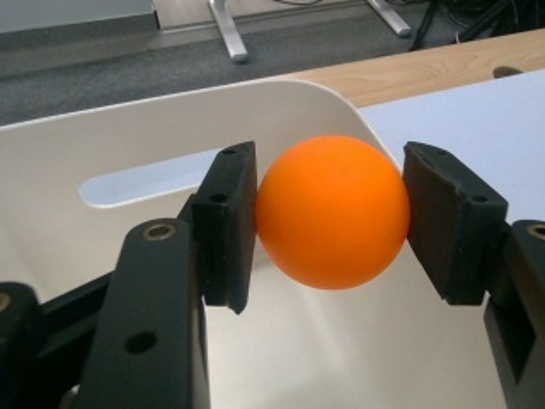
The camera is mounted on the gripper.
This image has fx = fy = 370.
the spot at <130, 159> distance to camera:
18.4 centimeters
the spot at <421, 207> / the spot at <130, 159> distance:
14.1 centimeters
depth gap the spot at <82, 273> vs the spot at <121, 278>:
15.5 centimeters
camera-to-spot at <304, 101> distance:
17.8 centimeters
